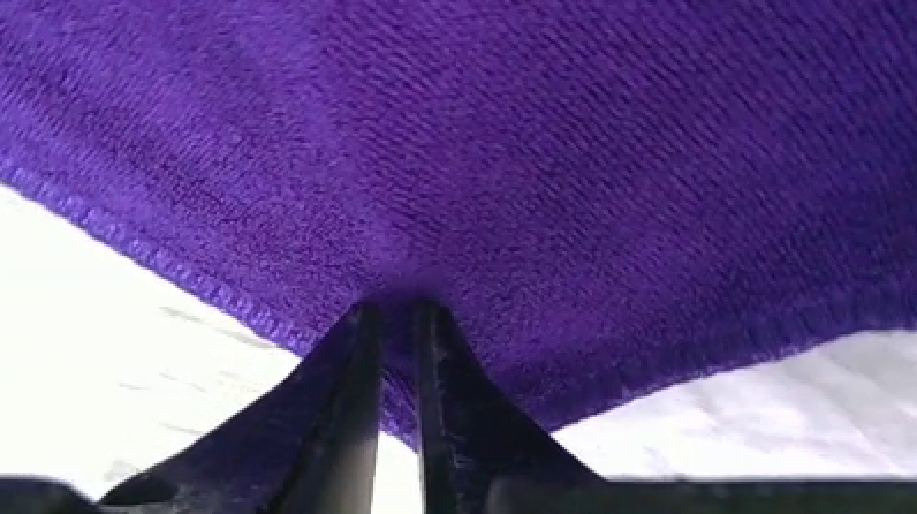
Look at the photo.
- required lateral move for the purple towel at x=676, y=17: right
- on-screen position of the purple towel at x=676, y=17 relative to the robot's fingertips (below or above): above
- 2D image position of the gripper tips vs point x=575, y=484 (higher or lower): higher
